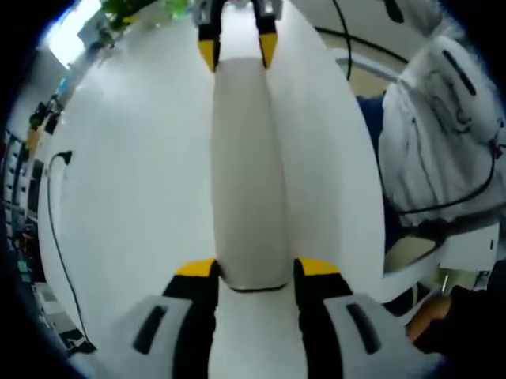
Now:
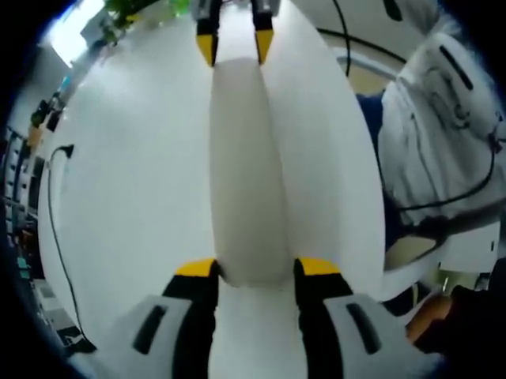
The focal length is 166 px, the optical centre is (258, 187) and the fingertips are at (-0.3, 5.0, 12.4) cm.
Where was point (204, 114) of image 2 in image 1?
[205, 119]
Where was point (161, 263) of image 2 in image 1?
[161, 263]
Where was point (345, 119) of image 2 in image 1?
[346, 125]
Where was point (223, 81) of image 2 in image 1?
[225, 84]
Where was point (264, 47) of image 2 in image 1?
[269, 52]
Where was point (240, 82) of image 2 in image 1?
[243, 85]
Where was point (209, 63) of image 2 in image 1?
[210, 67]
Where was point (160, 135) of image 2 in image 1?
[160, 140]
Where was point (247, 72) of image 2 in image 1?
[249, 74]
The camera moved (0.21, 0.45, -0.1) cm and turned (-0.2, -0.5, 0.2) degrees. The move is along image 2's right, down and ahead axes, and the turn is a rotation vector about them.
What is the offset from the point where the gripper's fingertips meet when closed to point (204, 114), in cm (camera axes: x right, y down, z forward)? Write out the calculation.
Same point in image 1: (205, 119)
Lens distortion: too large to triangulate
Depth by eye ≈ 17.2 cm
Right of the camera ≈ -6.2 cm
Down from the camera ≈ -8.6 cm
Offset = (right, down, depth) - fingertips = (-6.2, -8.6, 17.2) - (-0.3, 5.0, 12.4) = (-5.9, -13.6, 4.8) cm
Between the fingers? no
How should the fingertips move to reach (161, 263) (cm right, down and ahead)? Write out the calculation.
Same point in image 1: (161, 263)
Lens distortion: too large to triangulate
Depth by eye ≈ 13.7 cm
Right of the camera ≈ -10.0 cm
Down from the camera ≈ 7.8 cm
Offset = (right, down, depth) - fingertips = (-10.0, 7.8, 13.7) - (-0.3, 5.0, 12.4) = (-9.7, 2.8, 1.3) cm
Between the fingers? no
